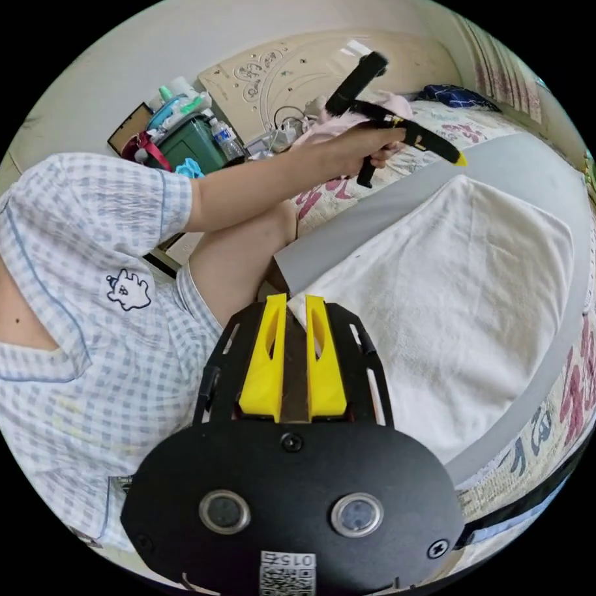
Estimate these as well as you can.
Q1. The point at (343,189) is how far from the camera in inches? Answer in JSON.
A1. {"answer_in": 22.3}

Q2. Depth estimate for the point at (250,151), please. (Unit: inches) Answer in JSON.
A2. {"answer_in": 50.5}

Q3. Please tell me the depth of the point at (192,433) as seen from the camera. (Unit: inches) Answer in JSON.
A3. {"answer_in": 1.7}

Q4. In this picture, how far from the camera is the point at (232,144) in inches? Answer in JSON.
A4. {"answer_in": 40.1}

Q5. Work out how far the point at (173,246) is from the camera's viewpoint. (Unit: inches) Answer in JSON.
A5. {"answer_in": 44.6}

